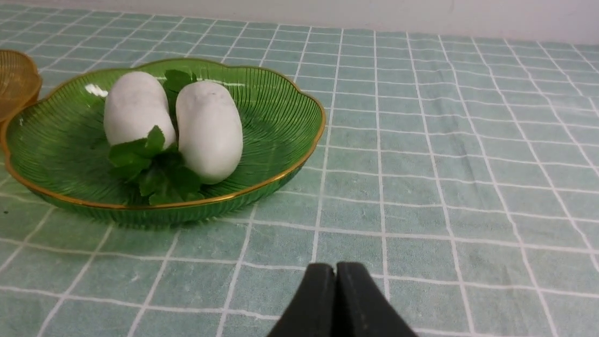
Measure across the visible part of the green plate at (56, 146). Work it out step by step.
Physical size ≈ 23.6 cm
Edge pixels: (6, 168), (325, 117)
Size in pixels = sqrt((325 - 6)^2 + (168 - 117)^2) = 323 px
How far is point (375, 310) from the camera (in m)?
0.090
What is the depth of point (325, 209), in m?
0.373
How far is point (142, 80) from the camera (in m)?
0.428
